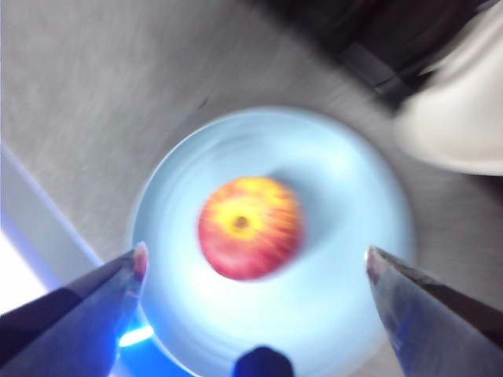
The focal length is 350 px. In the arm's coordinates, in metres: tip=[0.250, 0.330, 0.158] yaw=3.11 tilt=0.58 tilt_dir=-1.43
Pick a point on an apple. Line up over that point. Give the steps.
Apple: pixel (250, 226)
Spot straight below the gripper: (270, 256)
Offset right in the picture ≈ -0.012 m
Offset up in the picture ≈ 0.018 m
Picture right, in the arm's axes = (cos(yaw), sin(yaw)) = (cos(3.11), sin(3.11)) = (-1.000, 0.032)
Picture up, in the arm's axes = (-sin(yaw), cos(yaw)) = (-0.032, -1.000)
Move = offset right × picture right + offset up × picture up = -0.012 × (-1.000, 0.032) + 0.018 × (-0.032, -1.000) = (0.011, -0.018) m
Goal = tip + move = (0.250, 0.330) + (0.011, -0.018) = (0.261, 0.312) m
Length of the move = √(0.011² + (-0.018)²) = 0.021 m
Already lined up (within 0.02 m)? 0.021 ≥ 0.02, so no
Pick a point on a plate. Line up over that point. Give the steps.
Plate: pixel (346, 197)
Spot straight below the gripper: (270, 256)
Offset right in the picture ≈ 0.053 m
Offset up in the picture ≈ 0.045 m
Picture right, in the arm's axes = (cos(yaw), sin(yaw)) = (cos(3.11), sin(3.11)) = (-1.000, 0.032)
Picture up, in the arm's axes = (-sin(yaw), cos(yaw)) = (-0.032, -1.000)
Move = offset right × picture right + offset up × picture up = 0.053 × (-1.000, 0.032) + 0.045 × (-0.032, -1.000) = (-0.054, -0.043) m
Goal = tip + move = (0.250, 0.330) + (-0.054, -0.043) = (0.196, 0.287) m
Length of the move = √((-0.054)² + (-0.043)²) = 0.069 m
Already lined up (within 0.02 m)? 0.069 ≥ 0.02, so no
